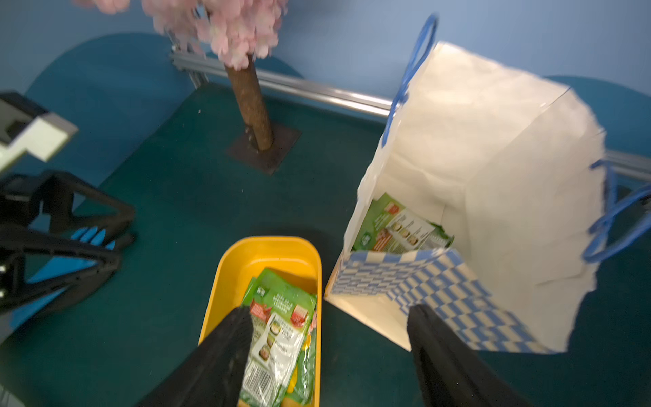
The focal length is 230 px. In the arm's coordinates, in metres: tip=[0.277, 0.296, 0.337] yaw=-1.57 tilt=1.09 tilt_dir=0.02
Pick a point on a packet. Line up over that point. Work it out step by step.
Packet: at (394, 231)
Going straight down, the gripper lands at: (333, 360)
Error right in the image ≈ 0.115 m
Error up in the image ≈ 0.182 m
Image right, in the arm's axes = (cos(yaw), sin(yaw)) = (cos(-1.57), sin(-1.57)) = (0.001, -1.000)
Image up, in the arm's axes = (-sin(yaw), cos(yaw)) = (1.000, 0.001)
Move = error right × image right + error up × image up = 0.115 × (0.001, -1.000) + 0.182 × (1.000, 0.001) = (0.182, -0.115) m
Goal = tip + move = (0.277, 0.296) + (0.182, -0.115) = (0.459, 0.181) m
Distance to move = √(0.182² + (-0.115)²) = 0.215 m
Already lined up (within 0.02 m)? 0.215 ≥ 0.02, so no
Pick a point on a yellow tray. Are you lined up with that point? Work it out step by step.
Yellow tray: at (288, 255)
Going straight down, the gripper lands at: (333, 360)
Error right in the image ≈ -0.082 m
Error up in the image ≈ 0.151 m
Image right, in the arm's axes = (cos(yaw), sin(yaw)) = (cos(-1.57), sin(-1.57)) = (0.001, -1.000)
Image up, in the arm's axes = (-sin(yaw), cos(yaw)) = (1.000, 0.001)
Move = error right × image right + error up × image up = -0.082 × (0.001, -1.000) + 0.151 × (1.000, 0.001) = (0.151, 0.082) m
Goal = tip + move = (0.277, 0.296) + (0.151, 0.082) = (0.428, 0.378) m
Distance to move = √(0.151² + 0.082²) = 0.172 m
Lined up (within 0.02 m)? 0.172 ≥ 0.02, so no
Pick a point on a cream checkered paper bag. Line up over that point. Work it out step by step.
Cream checkered paper bag: at (491, 146)
Going straight down, the gripper lands at: (333, 360)
Error right in the image ≈ 0.240 m
Error up in the image ≈ 0.239 m
Image right, in the arm's axes = (cos(yaw), sin(yaw)) = (cos(-1.57), sin(-1.57)) = (0.001, -1.000)
Image up, in the arm's axes = (-sin(yaw), cos(yaw)) = (1.000, 0.001)
Move = error right × image right + error up × image up = 0.240 × (0.001, -1.000) + 0.239 × (1.000, 0.001) = (0.239, -0.240) m
Goal = tip + move = (0.277, 0.296) + (0.239, -0.240) = (0.516, 0.056) m
Distance to move = √(0.239² + (-0.240)²) = 0.339 m
Already lined up (within 0.02 m)? 0.339 ≥ 0.02, so no
